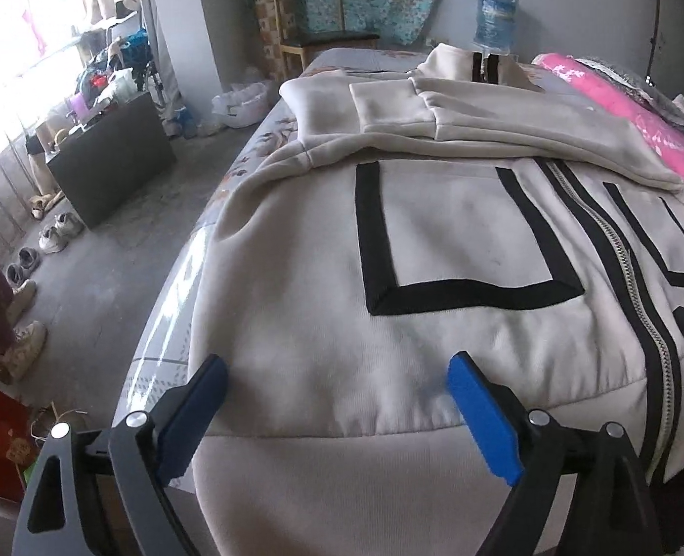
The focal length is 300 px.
[INFO] how much farther pixel 237,118 is than the large cream zip jacket located at 435,239: 116.3 centimetres
[INFO] pixel 268,344 observed depth: 12.2 centimetres
[INFO] estimated depth of the dark cabinet: 92.3 centimetres
[INFO] more distant of pixel 182,120 / pixel 305,464: pixel 182,120
[INFO] pixel 153,323–the chair located at 317,36 distance: 153.7 centimetres
